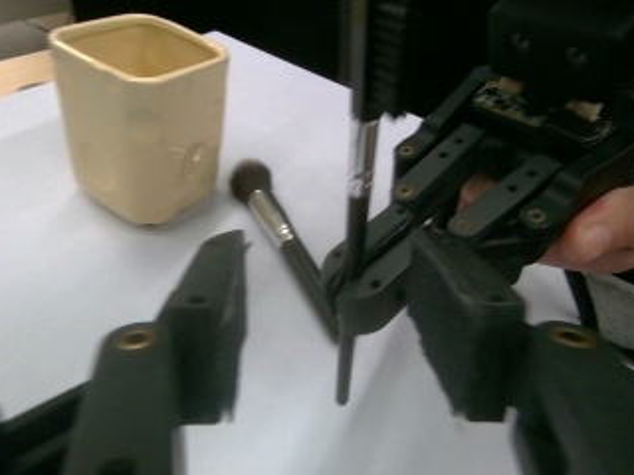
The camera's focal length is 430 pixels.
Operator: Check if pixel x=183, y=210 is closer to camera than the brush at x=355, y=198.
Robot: no
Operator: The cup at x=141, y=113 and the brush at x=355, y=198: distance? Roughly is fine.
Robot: 16 centimeters
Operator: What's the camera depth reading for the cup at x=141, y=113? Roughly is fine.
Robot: 22 centimeters
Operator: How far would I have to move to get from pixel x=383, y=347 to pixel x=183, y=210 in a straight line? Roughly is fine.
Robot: 16 centimeters
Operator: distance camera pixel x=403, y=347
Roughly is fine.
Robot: 27 centimeters
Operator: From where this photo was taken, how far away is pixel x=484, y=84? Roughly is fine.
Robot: 18 centimeters
